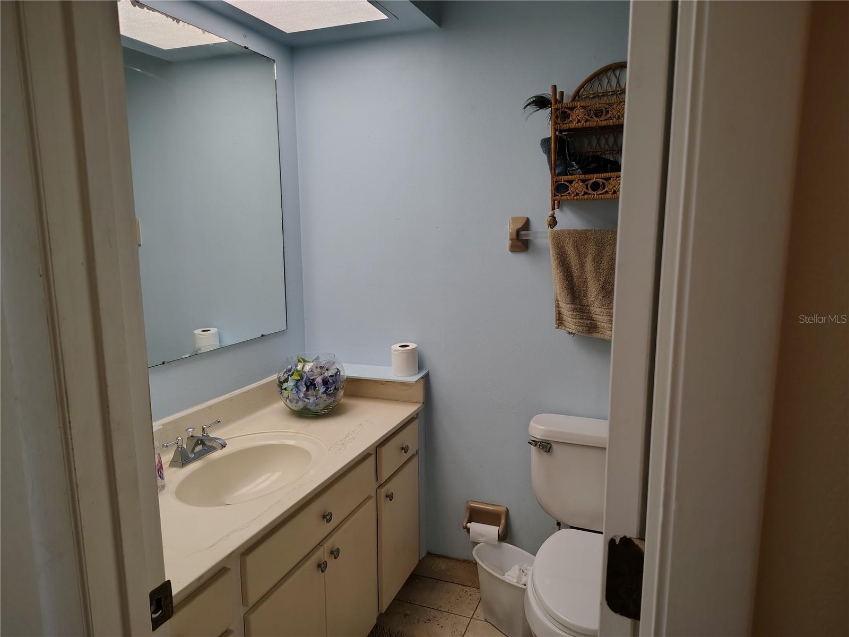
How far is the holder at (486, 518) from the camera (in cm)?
235.4
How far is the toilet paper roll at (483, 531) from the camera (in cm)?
232.0
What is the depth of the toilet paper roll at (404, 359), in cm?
232.3
